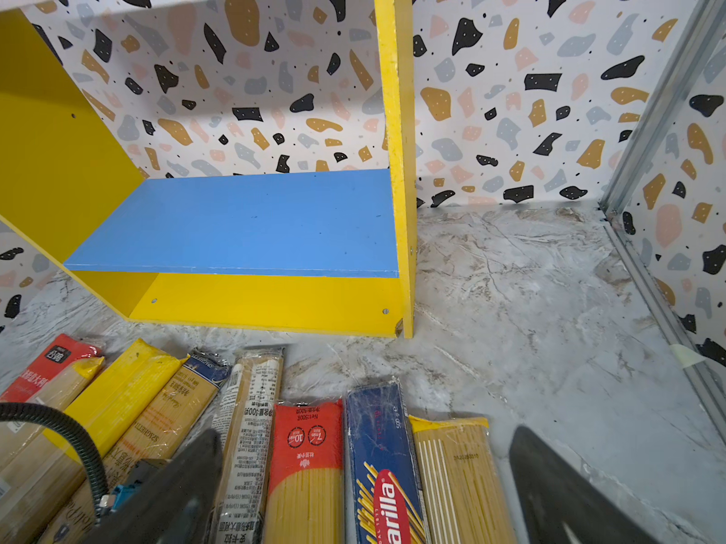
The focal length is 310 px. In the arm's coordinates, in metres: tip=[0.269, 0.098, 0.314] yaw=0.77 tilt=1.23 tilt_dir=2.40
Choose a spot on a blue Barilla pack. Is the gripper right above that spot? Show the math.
Blue Barilla pack: pixel (384, 473)
Spot straight below the gripper: (407, 532)
Offset right in the picture ~ -0.020 m
Offset up in the picture ~ 0.044 m
Picture right, in the arm's axes = (cos(yaw), sin(yaw)) = (cos(0.77), sin(0.77)) = (0.718, 0.696)
Picture up, in the arm's axes = (-sin(yaw), cos(yaw)) = (-0.696, 0.718)
Move = offset right * picture right + offset up * picture up = -0.020 * (0.718, 0.696) + 0.044 * (-0.696, 0.718) = (-0.045, 0.018) m
New position = tip + move = (0.269, 0.098) + (-0.045, 0.018) = (0.224, 0.116) m
Length of the move = sqrt((-0.045)**2 + 0.018**2) = 0.048 m
Lined up (within 0.02 m)? 0.048 >= 0.02, so no
